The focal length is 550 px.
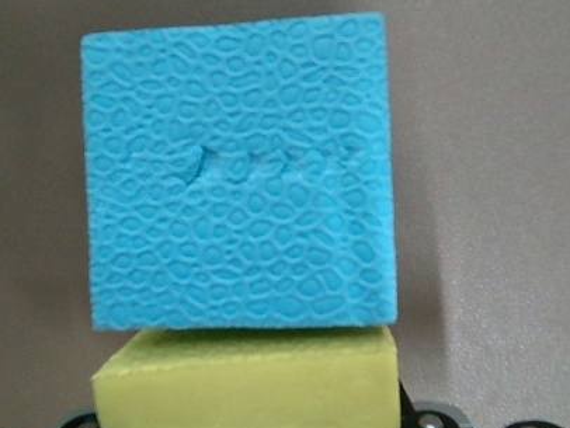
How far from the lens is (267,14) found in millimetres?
159

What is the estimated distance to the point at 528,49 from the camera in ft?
0.498

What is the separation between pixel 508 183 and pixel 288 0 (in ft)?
0.277

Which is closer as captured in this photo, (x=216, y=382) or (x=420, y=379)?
(x=216, y=382)

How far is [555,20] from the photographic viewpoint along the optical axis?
150mm

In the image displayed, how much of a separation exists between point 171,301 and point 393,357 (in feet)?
0.136

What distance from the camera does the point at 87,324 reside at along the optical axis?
0.562ft

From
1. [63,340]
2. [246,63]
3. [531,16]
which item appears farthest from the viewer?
[63,340]

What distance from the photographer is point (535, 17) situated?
151 millimetres

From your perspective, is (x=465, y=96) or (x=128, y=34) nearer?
(x=128, y=34)

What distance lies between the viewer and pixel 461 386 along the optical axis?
0.161m

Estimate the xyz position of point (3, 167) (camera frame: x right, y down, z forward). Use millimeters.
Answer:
(-87, -15, 171)

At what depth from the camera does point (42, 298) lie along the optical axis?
0.173 meters

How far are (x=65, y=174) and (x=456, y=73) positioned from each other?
12.2 centimetres

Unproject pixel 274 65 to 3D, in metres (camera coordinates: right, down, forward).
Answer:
(-0.002, -0.027, 0.096)

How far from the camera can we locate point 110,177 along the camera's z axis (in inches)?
3.98

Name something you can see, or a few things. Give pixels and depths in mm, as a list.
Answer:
- yellow block (250, 413): 101 mm
